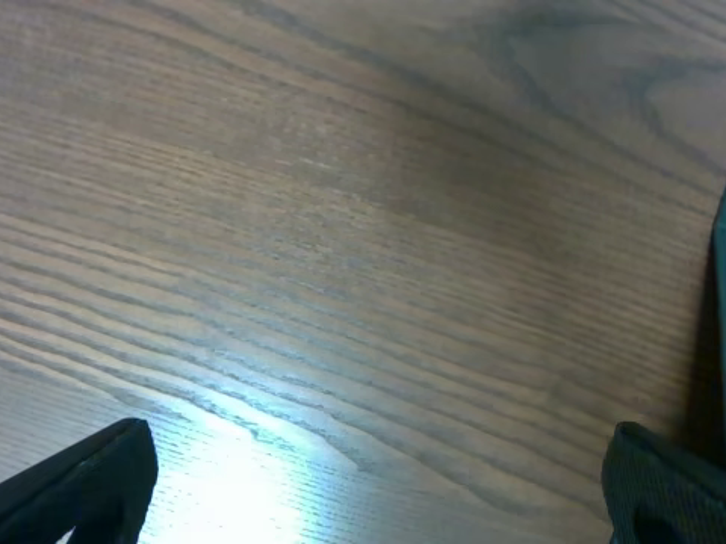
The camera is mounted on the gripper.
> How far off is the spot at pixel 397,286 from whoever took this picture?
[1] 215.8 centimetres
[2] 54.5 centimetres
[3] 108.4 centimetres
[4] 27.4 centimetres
[4]
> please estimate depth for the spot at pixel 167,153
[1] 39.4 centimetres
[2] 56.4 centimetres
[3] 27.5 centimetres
[3]
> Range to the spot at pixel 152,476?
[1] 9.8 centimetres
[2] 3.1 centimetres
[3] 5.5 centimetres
[1]
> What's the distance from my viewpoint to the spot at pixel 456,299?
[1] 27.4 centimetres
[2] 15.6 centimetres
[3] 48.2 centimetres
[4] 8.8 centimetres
[1]
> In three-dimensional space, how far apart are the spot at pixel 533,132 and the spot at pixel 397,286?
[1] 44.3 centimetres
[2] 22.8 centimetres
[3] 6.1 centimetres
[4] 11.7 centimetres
[4]
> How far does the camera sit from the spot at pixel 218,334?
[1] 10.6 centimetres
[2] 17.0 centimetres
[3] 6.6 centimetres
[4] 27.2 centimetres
[4]
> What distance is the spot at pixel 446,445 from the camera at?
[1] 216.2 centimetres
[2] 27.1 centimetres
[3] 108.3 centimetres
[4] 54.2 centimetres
[2]
